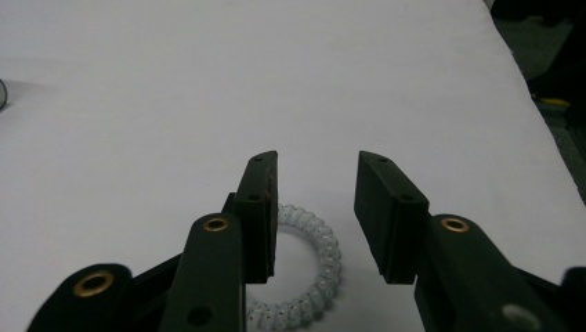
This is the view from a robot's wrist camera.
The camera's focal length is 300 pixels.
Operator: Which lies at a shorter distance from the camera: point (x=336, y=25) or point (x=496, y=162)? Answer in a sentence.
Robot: Between point (x=336, y=25) and point (x=496, y=162), the one that comes first in depth is point (x=496, y=162).
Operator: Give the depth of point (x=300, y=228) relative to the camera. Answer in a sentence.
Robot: The distance from the camera to point (x=300, y=228) is 5.2 in.
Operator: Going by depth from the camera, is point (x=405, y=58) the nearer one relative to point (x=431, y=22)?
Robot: yes
